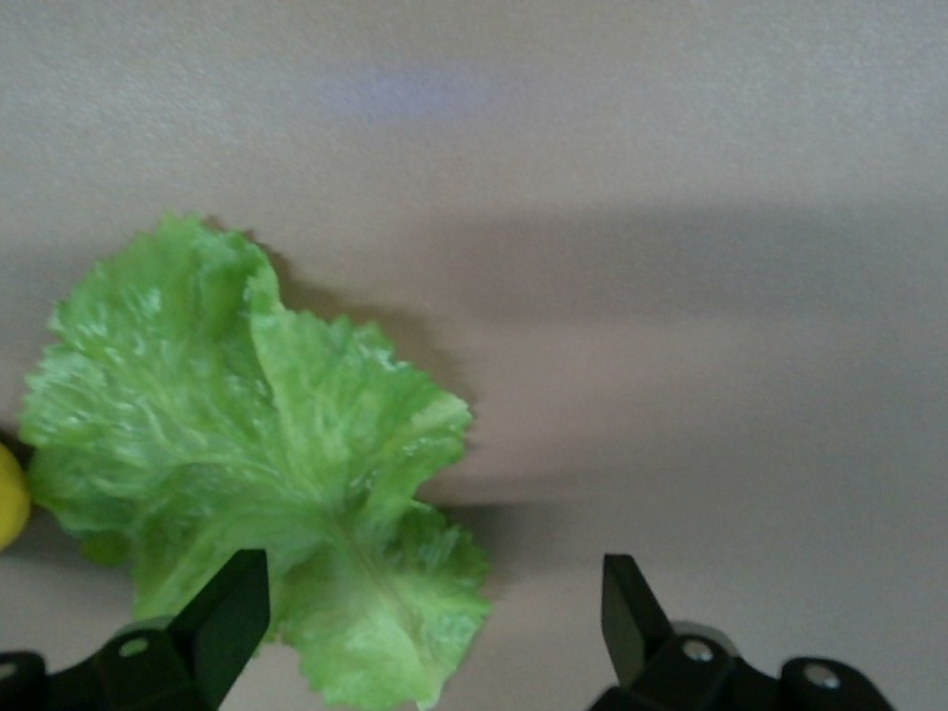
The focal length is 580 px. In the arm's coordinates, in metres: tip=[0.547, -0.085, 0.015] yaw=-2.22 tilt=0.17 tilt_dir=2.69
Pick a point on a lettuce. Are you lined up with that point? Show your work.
Lettuce: at (205, 421)
Going straight down, the gripper lands at: (440, 544)
Offset right in the image ≈ -0.063 m
Offset up in the image ≈ 0.044 m
Image right, in the arm's axes = (cos(yaw), sin(yaw)) = (cos(-2.22), sin(-2.22)) = (-0.605, -0.797)
Image up, in the arm's axes = (-sin(yaw), cos(yaw)) = (0.797, -0.605)
Move = offset right × image right + offset up × image up = -0.063 × (-0.605, -0.797) + 0.044 × (0.797, -0.605) = (0.073, 0.024) m
Goal = tip + move = (0.547, -0.085) + (0.073, 0.024) = (0.620, -0.061) m
Length of the move = √(0.073² + 0.024²) = 0.077 m
Lined up (within 0.02 m)? 0.077 ≥ 0.02, so no
